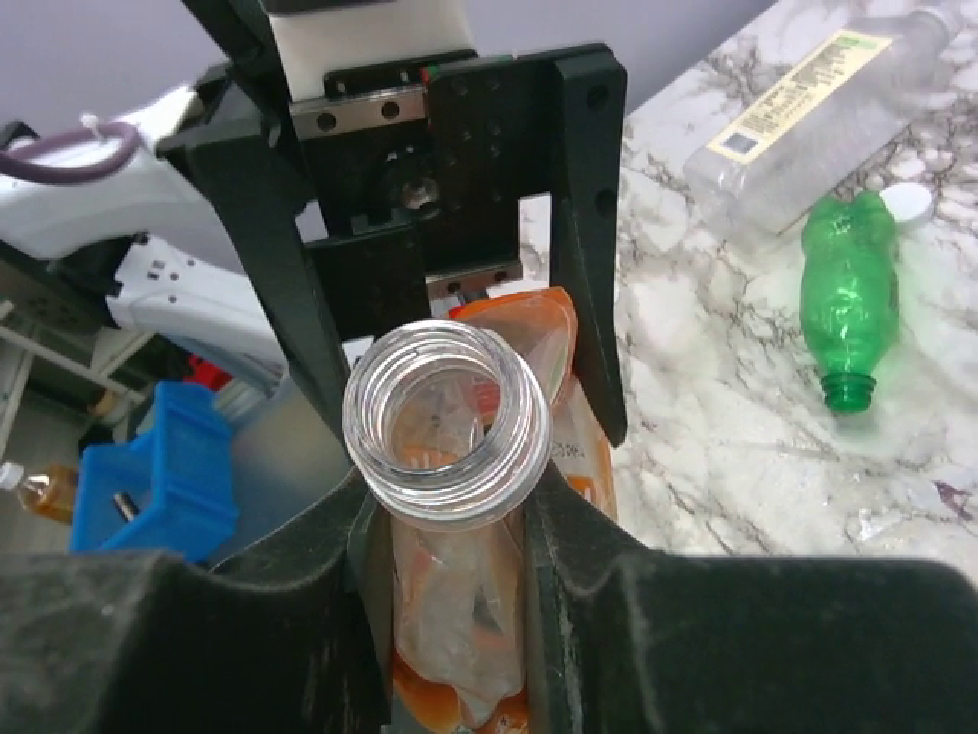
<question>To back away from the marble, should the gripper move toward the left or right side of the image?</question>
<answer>left</answer>
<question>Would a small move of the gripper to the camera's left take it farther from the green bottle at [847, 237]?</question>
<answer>yes</answer>
